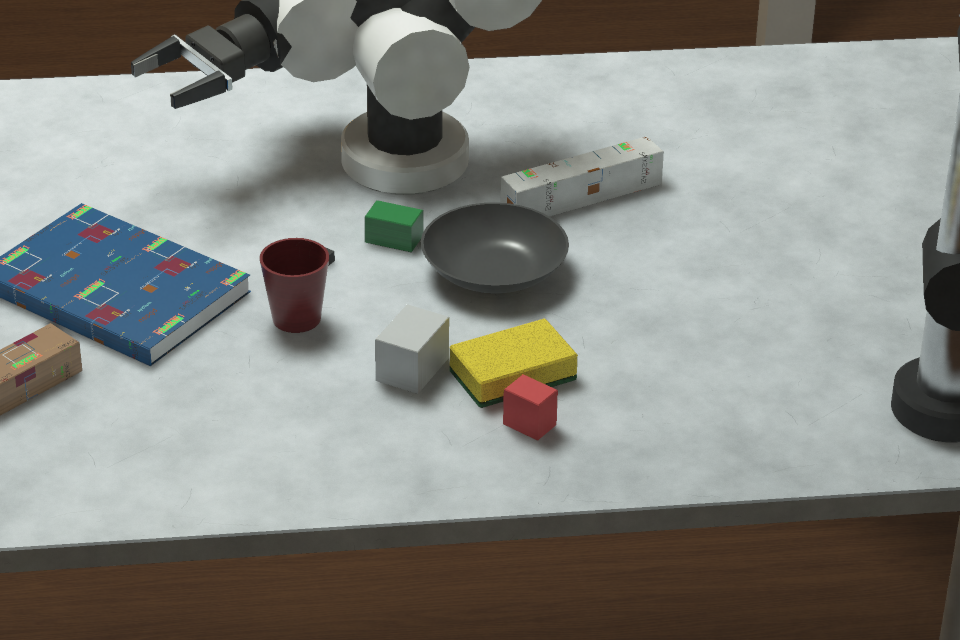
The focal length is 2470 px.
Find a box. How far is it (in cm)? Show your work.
Pixel: (412, 349)
Edges: (400, 387), (423, 309)
Apparent span = sqrt((423 - 400)^2 + (387 - 309)^2) = 81 px
True span ≈ 8.3 cm
Distance = focal length * true span / apparent span = 2470 * 8.3 / 81 = 253.1 cm
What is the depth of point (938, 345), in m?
2.35
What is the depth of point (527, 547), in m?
3.59
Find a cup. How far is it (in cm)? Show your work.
Pixel: (295, 282)
Edges: (294, 238), (294, 332)
Apparent span = 332 - 238 = 94 px
True span ≈ 9.6 cm
Distance = focal length * true span / apparent span = 2470 * 9.6 / 94 = 252.3 cm
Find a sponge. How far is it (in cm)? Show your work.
Pixel: (512, 360)
Edges: (456, 379), (569, 346)
Apparent span = sqrt((569 - 456)^2 + (379 - 346)^2) = 118 px
True span ≈ 11.7 cm
Distance = focal length * true span / apparent span = 2470 * 11.7 / 118 = 244.9 cm
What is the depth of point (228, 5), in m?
4.91
